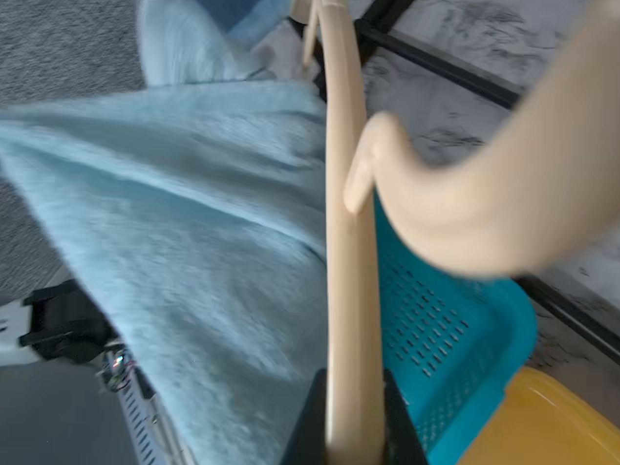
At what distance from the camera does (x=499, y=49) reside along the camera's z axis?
39.1cm

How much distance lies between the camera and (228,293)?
0.649 ft

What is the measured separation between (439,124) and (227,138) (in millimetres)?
308

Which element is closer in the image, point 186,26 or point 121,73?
point 186,26

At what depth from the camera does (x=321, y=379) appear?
9.0 cm

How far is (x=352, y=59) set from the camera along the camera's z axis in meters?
0.116

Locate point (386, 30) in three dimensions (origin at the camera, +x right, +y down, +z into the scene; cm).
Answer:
(12.2, -29.9, 48.4)

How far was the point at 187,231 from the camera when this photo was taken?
20.3 cm

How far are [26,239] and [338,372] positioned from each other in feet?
2.785

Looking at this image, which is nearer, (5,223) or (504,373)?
(504,373)

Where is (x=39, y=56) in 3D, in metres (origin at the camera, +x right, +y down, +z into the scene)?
(-0.426, -0.265, 0.570)

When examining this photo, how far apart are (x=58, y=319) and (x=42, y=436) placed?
0.299 m

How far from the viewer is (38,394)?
68.1 cm

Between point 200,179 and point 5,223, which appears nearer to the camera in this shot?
point 200,179

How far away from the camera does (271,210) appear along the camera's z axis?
20.4cm

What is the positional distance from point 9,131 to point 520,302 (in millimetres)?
323

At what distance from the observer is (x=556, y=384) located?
240mm

